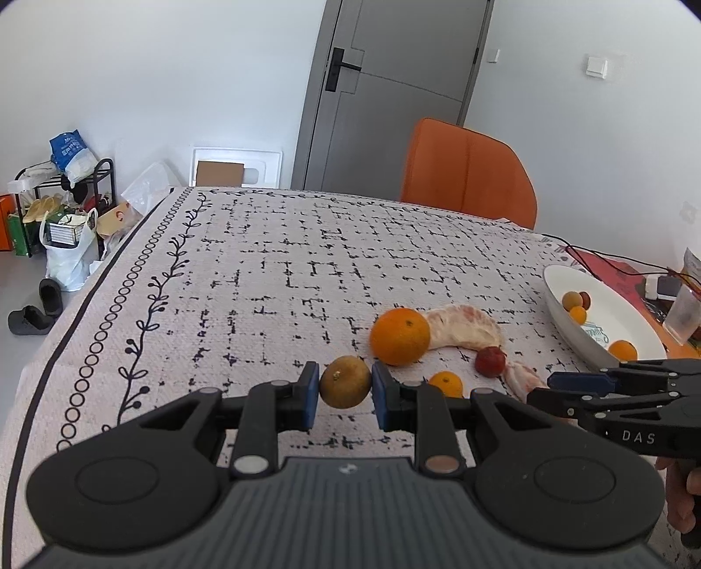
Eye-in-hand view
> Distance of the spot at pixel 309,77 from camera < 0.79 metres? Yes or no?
no
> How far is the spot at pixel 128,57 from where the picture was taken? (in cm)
100.6 centimetres
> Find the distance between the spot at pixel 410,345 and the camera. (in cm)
20.9 centimetres
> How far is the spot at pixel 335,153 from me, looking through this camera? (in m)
1.586 metres
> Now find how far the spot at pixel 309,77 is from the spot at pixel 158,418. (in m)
1.655 metres
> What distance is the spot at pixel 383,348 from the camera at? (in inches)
8.3 inches
